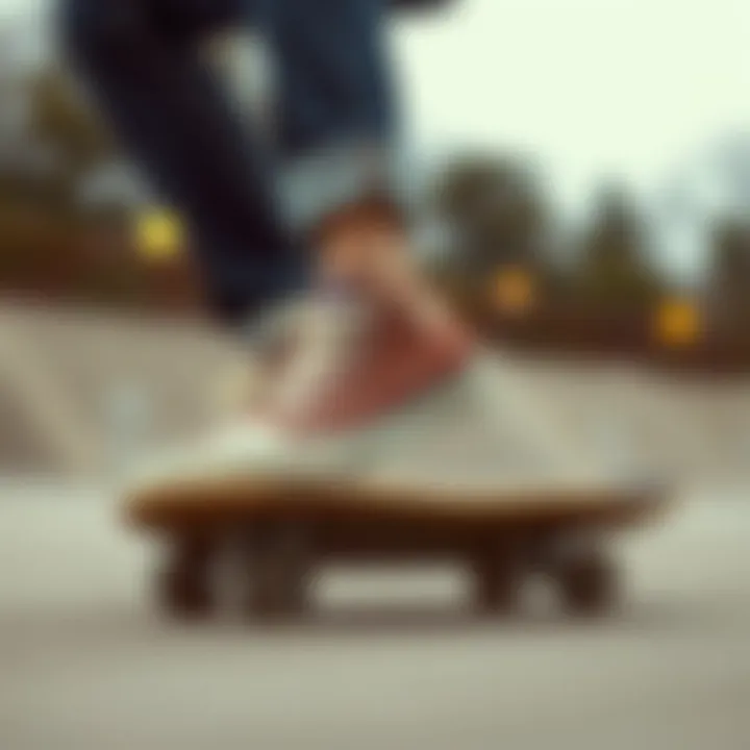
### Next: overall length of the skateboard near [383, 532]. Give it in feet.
Approx. 2.2 feet

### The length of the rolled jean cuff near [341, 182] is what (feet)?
Approx. 0.5 feet

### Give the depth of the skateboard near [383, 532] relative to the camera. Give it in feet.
Approx. 11.0 feet

